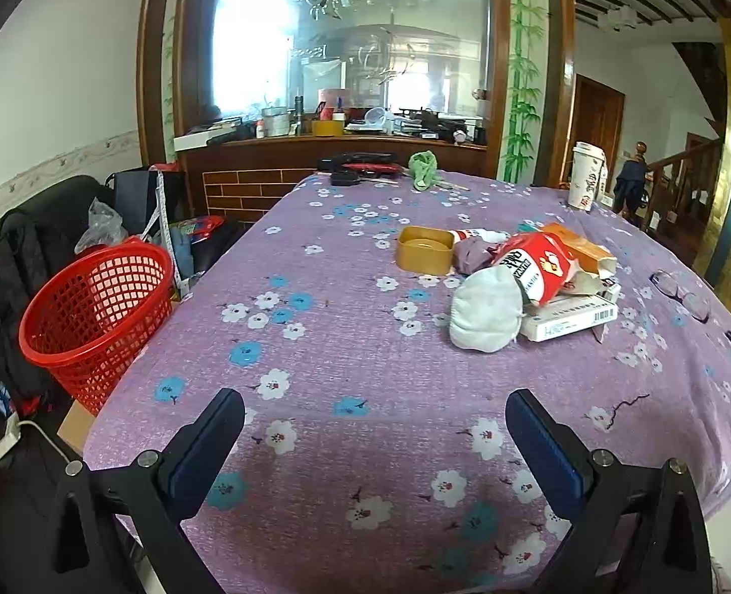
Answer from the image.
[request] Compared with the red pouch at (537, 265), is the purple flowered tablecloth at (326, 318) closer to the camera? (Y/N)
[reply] N
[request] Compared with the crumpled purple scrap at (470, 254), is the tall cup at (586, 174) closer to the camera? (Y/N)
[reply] N
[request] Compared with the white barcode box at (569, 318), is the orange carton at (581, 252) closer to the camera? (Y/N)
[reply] N
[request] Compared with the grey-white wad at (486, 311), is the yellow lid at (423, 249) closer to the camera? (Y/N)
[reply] N
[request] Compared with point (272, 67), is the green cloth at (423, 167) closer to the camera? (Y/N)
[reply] Y
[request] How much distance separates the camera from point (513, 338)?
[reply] 22.3 cm
